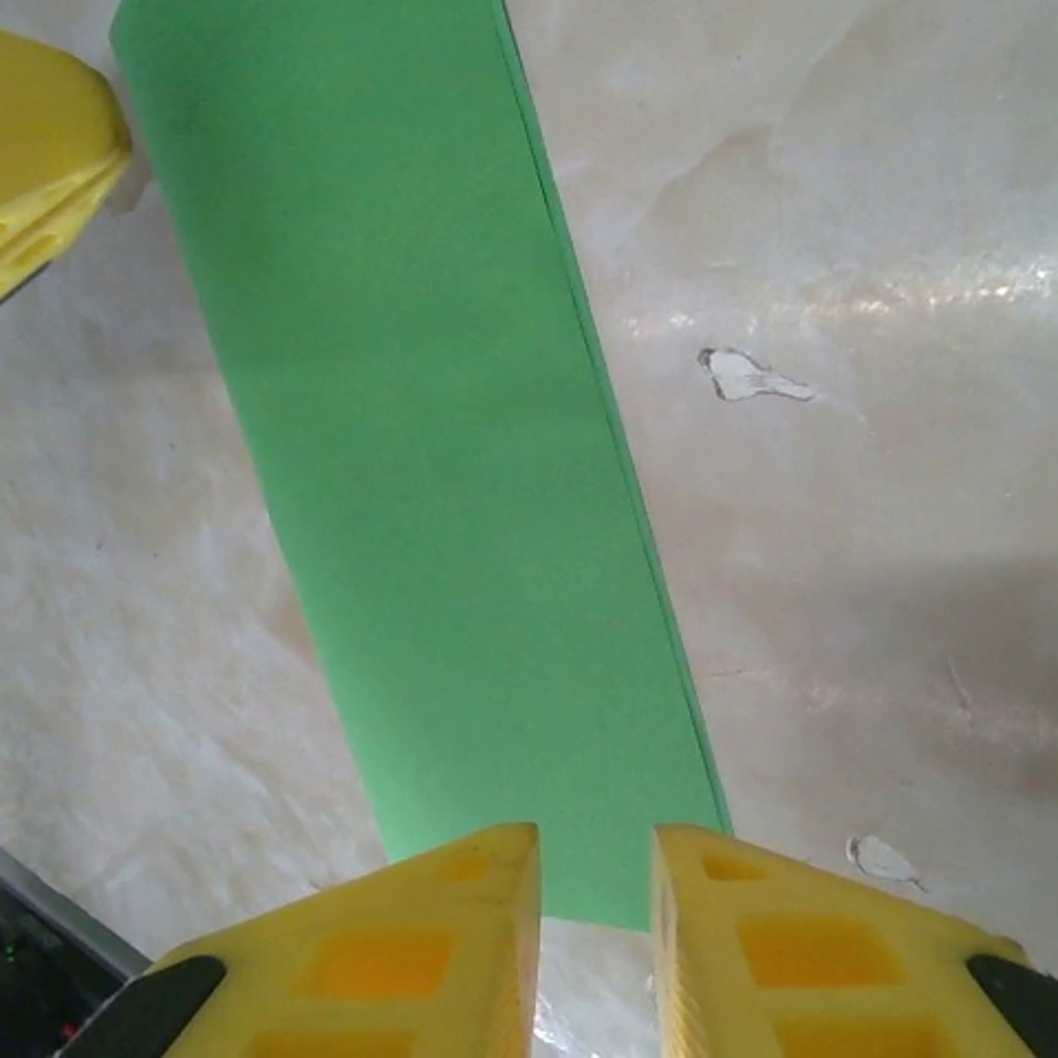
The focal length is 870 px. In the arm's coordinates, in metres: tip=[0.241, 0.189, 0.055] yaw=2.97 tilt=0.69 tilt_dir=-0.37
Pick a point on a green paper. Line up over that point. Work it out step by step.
Green paper: pixel (349, 155)
Where the gripper would land: (790, 699)
Error right in the image ≈ -0.089 m
Error up in the image ≈ 0.079 m
Image right, in the arm's axes = (cos(yaw), sin(yaw)) = (cos(2.97), sin(2.97)) = (-0.985, 0.171)
Image up, in the arm's axes = (-sin(yaw), cos(yaw)) = (-0.171, -0.985)
Move = error right * image right + error up * image up = -0.089 * (-0.985, 0.171) + 0.079 * (-0.171, -0.985) = (0.074, -0.093) m
New position = tip + move = (0.241, 0.189) + (0.074, -0.093) = (0.315, 0.096) m
Distance to move = sqrt(0.074^2 + (-0.093)^2) = 0.119 m
Lined up before the move (within 0.02 m)? 0.119 >= 0.02, so no
